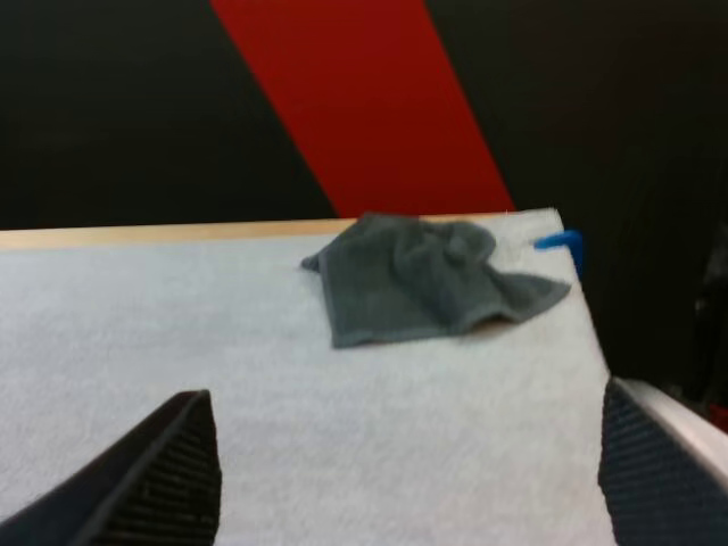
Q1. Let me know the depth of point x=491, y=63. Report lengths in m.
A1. 0.902 metres

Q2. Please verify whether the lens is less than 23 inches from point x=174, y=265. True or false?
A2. false

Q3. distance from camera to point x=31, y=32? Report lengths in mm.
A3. 960 millimetres

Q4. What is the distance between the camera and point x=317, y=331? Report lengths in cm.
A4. 69.5 centimetres

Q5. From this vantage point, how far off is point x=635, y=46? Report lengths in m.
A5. 0.869 metres

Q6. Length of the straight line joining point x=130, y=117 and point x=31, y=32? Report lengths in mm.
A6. 167 millimetres

